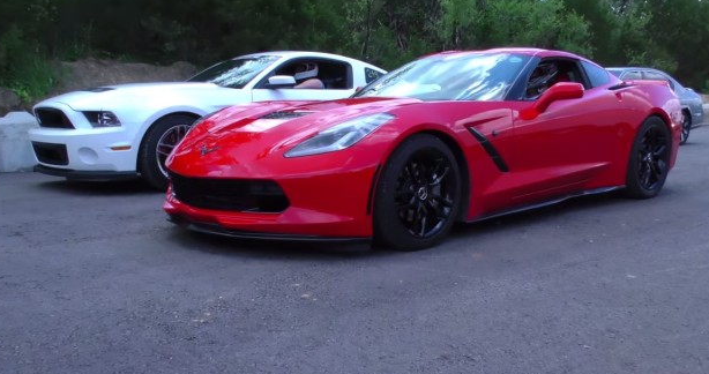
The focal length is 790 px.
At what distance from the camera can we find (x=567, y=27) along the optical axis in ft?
65.6

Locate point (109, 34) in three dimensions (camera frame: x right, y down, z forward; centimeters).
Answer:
(-428, -267, 1387)

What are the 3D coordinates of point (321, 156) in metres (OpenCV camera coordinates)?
(-0.19, -0.18, 4.62)

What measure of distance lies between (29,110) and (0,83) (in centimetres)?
61

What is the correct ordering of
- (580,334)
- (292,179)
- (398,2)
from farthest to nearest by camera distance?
(398,2), (292,179), (580,334)

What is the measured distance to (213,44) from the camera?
46.4ft

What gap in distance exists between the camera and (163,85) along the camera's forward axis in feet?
24.6

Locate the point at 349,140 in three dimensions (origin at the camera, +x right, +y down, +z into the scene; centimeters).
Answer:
(-3, -28, 470)

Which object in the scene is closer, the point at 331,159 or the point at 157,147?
the point at 331,159

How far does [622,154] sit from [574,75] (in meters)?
0.78

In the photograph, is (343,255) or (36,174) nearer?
(343,255)

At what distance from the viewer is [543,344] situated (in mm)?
3482

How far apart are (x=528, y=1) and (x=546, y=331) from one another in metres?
17.9

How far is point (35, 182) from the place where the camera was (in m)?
7.99

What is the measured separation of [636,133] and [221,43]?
29.4 feet

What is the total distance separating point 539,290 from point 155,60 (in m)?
11.4

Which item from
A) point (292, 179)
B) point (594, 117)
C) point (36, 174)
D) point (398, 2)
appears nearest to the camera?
point (292, 179)

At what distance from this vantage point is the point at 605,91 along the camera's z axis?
6.53 metres

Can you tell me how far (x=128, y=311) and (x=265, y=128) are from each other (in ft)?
5.27

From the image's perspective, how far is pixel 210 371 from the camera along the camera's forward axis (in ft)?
10.2

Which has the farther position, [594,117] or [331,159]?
[594,117]

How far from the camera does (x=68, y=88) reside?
12.5 metres

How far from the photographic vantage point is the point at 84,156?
6926 millimetres
